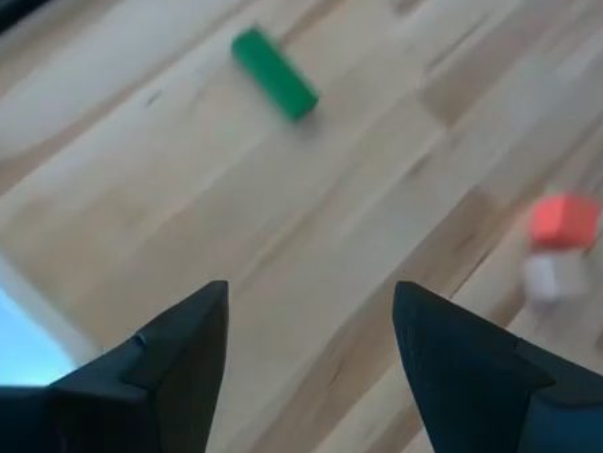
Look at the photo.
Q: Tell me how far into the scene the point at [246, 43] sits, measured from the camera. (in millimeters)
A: Roughly 321 millimeters.
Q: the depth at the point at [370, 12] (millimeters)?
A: Roughly 361 millimeters.
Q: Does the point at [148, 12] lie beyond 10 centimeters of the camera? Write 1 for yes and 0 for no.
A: 1
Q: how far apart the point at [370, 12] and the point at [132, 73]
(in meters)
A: Roughly 0.197 meters.
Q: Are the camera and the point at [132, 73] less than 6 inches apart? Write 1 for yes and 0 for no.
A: 0
